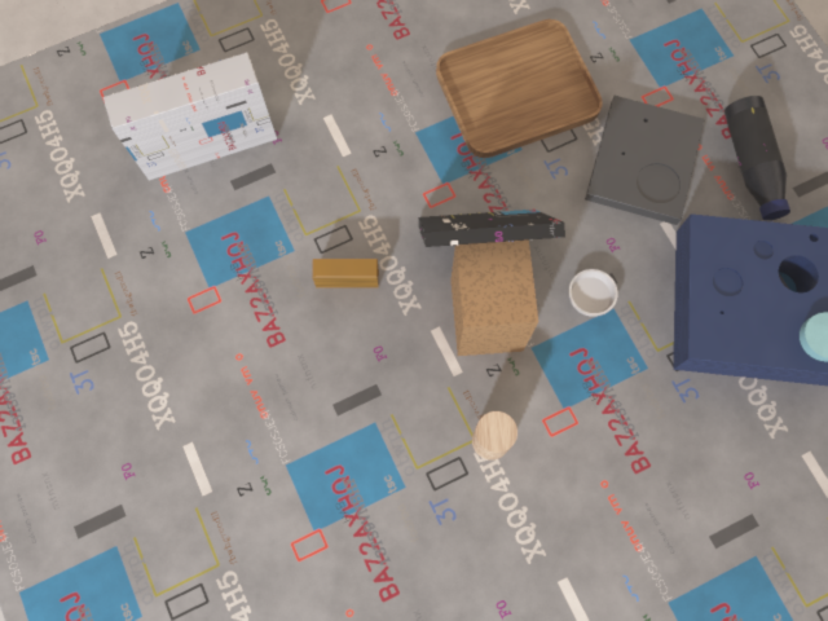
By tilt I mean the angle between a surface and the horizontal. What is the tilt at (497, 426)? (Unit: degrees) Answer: 0
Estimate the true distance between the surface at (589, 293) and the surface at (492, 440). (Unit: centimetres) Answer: 22
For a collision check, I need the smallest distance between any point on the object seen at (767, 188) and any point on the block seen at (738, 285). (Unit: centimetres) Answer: 2
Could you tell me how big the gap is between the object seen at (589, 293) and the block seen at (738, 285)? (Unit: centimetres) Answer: 7
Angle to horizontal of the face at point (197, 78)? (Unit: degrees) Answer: 0
